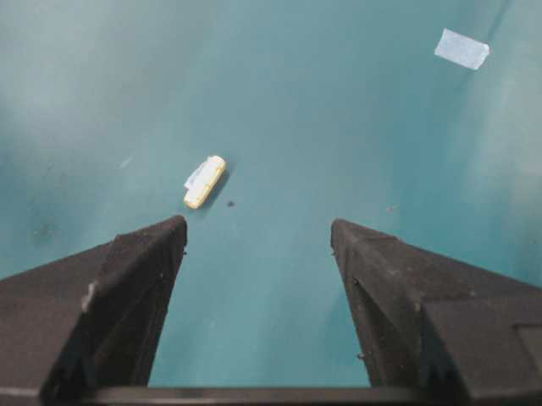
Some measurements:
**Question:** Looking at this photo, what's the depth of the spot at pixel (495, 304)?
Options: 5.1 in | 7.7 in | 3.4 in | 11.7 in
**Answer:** 3.4 in

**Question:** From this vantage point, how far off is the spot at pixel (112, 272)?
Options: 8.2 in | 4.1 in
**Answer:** 4.1 in

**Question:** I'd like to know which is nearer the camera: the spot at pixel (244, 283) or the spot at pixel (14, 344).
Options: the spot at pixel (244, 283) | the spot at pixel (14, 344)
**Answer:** the spot at pixel (14, 344)

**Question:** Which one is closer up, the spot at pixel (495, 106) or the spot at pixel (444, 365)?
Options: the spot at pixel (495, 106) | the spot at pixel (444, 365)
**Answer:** the spot at pixel (444, 365)

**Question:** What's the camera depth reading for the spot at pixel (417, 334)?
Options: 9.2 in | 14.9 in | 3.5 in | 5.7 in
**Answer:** 3.5 in

